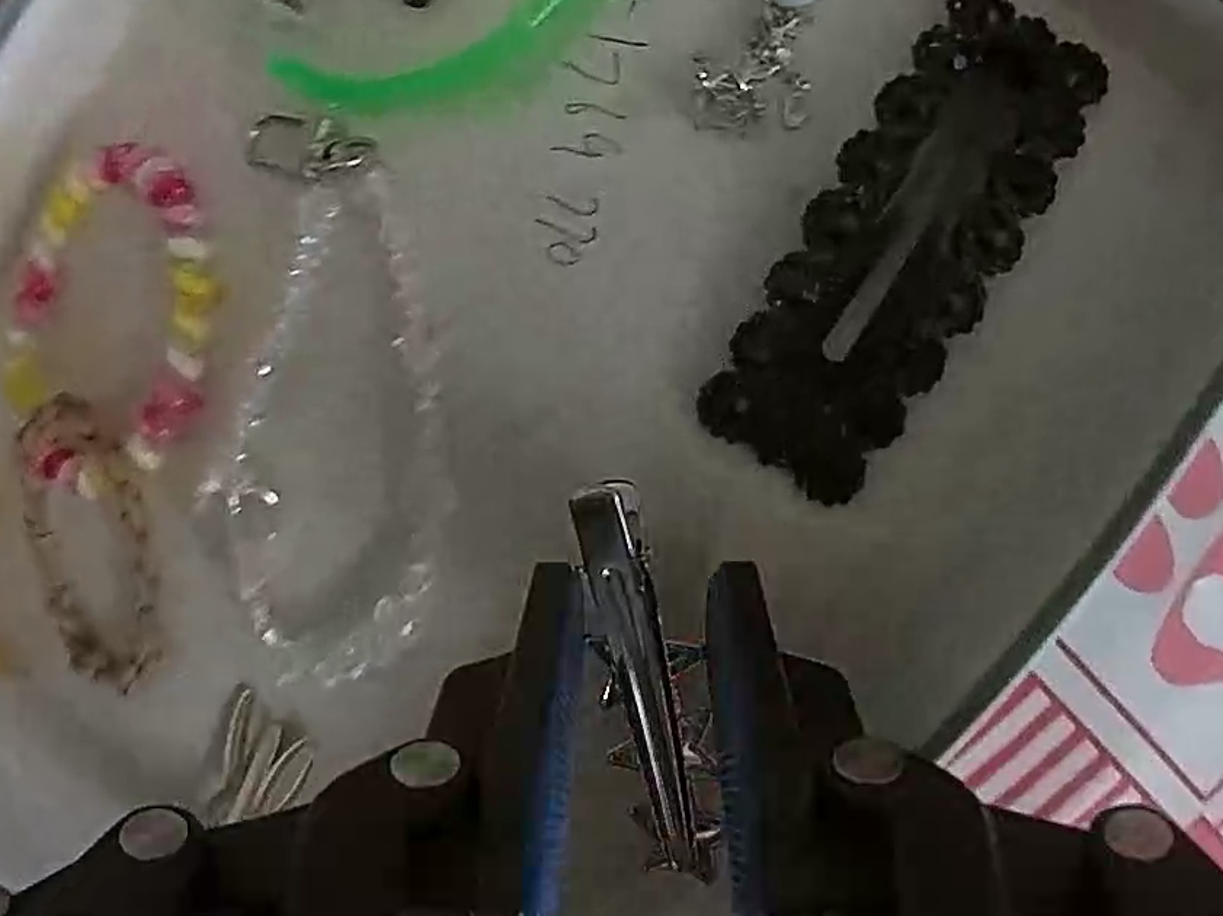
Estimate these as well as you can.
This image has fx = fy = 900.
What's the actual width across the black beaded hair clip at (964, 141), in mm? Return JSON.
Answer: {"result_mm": 28}
